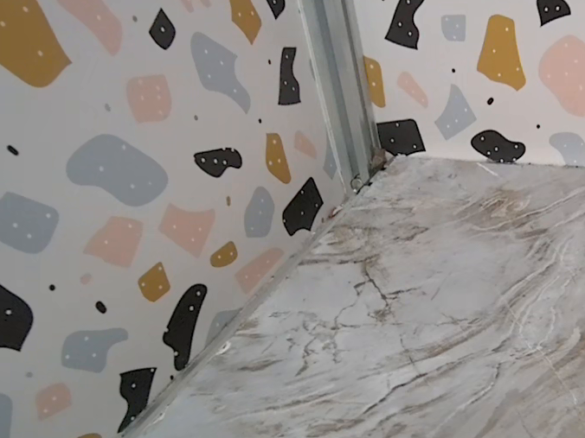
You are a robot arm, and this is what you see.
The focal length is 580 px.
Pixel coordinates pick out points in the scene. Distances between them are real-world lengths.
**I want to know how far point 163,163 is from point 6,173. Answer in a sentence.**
Going straight from point 163,163 to point 6,173 covers 3.7 inches.

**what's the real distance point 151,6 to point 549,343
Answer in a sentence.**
The real-world distance between point 151,6 and point 549,343 is approximately 12.2 inches.

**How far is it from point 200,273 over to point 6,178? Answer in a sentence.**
distance from point 200,273 to point 6,178 is roughly 5.1 inches

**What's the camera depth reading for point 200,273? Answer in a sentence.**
The picture puts point 200,273 at a depth of 17.8 inches.

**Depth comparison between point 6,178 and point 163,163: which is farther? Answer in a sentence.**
As for point 6,178 and point 163,163, the farther away is point 163,163.

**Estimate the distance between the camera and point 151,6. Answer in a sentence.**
From the viewpoint of this photo, point 151,6 is 16.8 inches away.

